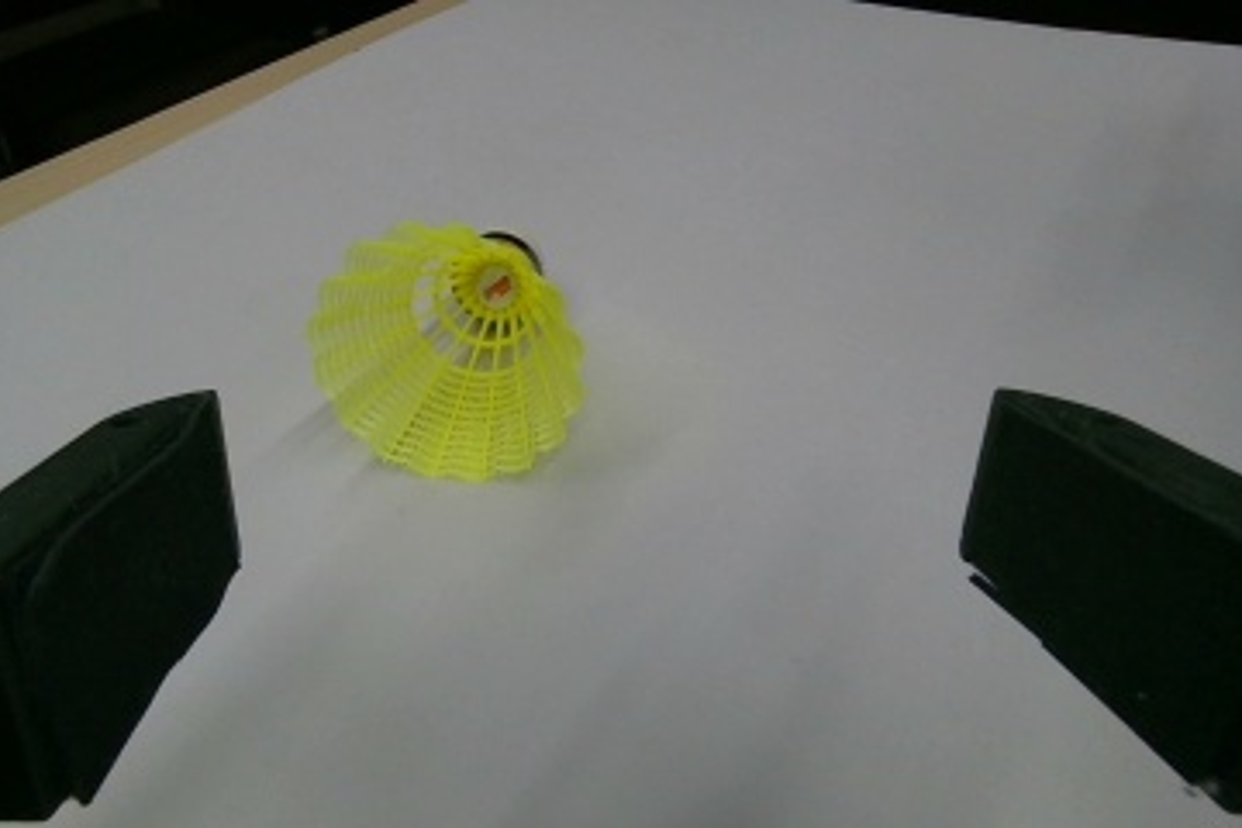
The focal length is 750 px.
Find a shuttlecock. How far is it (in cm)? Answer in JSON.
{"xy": [432, 384], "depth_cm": 20.2}
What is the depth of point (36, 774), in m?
0.06
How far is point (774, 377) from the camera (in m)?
0.21
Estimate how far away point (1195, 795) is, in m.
0.13
